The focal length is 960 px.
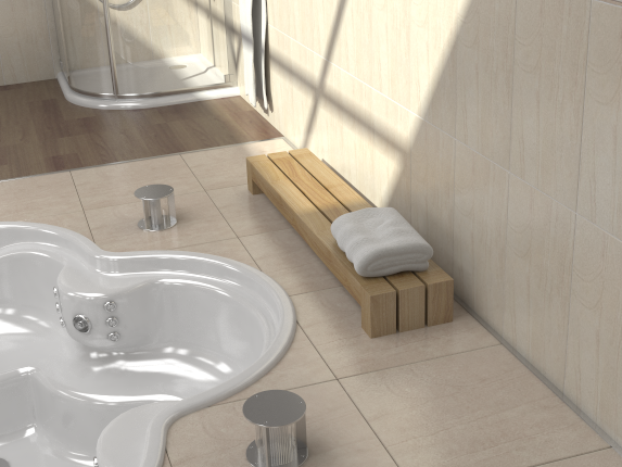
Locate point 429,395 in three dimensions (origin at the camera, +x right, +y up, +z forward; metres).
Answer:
(0.30, -0.42, 2.54)

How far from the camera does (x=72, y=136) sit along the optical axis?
4650mm

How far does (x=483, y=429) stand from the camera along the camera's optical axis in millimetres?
2398

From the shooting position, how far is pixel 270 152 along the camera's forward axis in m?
4.31

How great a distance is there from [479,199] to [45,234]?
169 centimetres

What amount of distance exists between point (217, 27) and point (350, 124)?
5.45 ft

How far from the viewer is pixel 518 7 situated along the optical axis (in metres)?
2.39

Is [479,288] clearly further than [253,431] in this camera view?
Yes

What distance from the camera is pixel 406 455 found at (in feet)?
7.59

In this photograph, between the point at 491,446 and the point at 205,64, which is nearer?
the point at 491,446

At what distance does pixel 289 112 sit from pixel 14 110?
1.69m

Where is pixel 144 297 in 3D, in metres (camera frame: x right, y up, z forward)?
(-0.57, -0.22, 3.30)

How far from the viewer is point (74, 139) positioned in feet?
15.1

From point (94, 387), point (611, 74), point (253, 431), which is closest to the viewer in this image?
point (611, 74)

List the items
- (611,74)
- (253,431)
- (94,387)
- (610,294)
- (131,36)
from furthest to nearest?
1. (131,36)
2. (94,387)
3. (253,431)
4. (610,294)
5. (611,74)

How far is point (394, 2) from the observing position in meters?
3.08

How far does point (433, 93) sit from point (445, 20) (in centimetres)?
25

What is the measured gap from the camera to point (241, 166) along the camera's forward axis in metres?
4.16

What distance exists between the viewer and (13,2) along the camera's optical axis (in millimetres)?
5448

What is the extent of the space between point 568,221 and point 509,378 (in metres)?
0.49

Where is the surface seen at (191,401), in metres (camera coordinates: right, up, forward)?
(-0.31, -0.44, 2.50)

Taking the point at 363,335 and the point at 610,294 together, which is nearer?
the point at 610,294

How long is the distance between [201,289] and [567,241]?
1.34 meters
